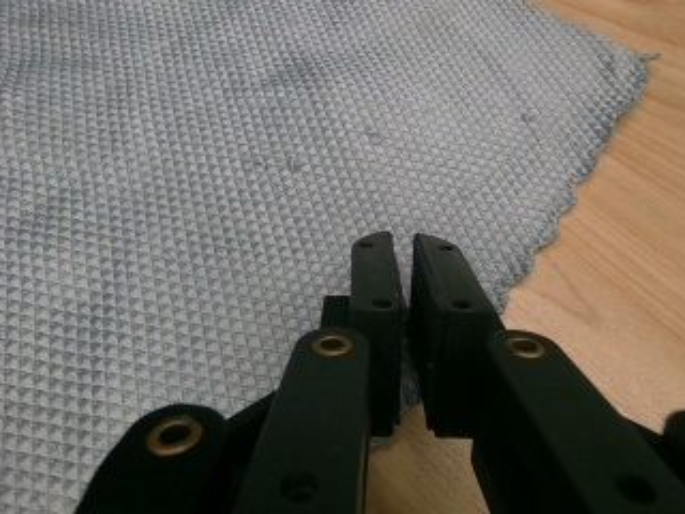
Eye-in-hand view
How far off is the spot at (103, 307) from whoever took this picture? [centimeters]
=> 9.7 centimeters
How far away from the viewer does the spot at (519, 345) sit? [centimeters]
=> 7.0 centimeters
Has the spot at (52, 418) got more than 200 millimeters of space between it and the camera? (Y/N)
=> N
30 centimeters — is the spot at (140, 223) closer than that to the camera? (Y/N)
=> Y
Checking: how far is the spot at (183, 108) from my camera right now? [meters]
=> 0.142 meters
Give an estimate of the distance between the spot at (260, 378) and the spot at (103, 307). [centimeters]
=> 3.6 centimeters
